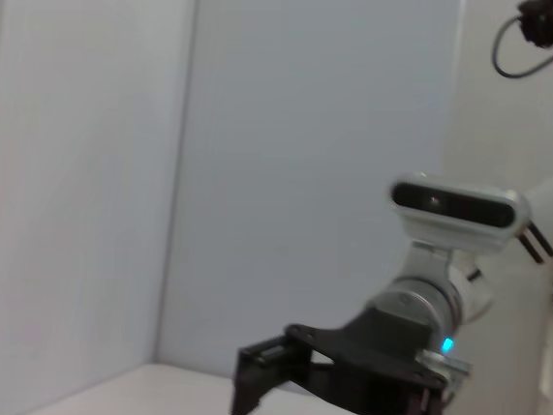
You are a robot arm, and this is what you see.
Could you estimate how far the point at (476,98) is from the camera?
(A) 361.9 cm
(B) 74.4 cm
(C) 126.1 cm
(D) 213.6 cm
C
From this vantage point, how far off is the point at (159,36)?
(A) 75.0 cm
(B) 129.0 cm
(C) 43.7 cm
A
Could you estimate how far the point at (81,79) is from the camera?
(A) 29.5 cm
(B) 42.7 cm
(C) 61.7 cm
C
I want to know how far the point at (284,313) is from the camera.
(A) 46.1 cm
(B) 82.1 cm
B
Checking: how far is the point at (81,79) from the point at (364,114)?
(A) 35.7 cm
(B) 17.6 cm
(C) 72.3 cm
A
How far away does the point at (364,114) sit from the point where this was shot?
(A) 77.8 cm
(B) 131.3 cm
(C) 221.4 cm
(D) 46.2 cm
A
What's the as-the-crow-flies distance from the point at (147,209) to the point at (159,36)?
(A) 13.7 cm
(B) 36.0 cm
(C) 22.2 cm
C
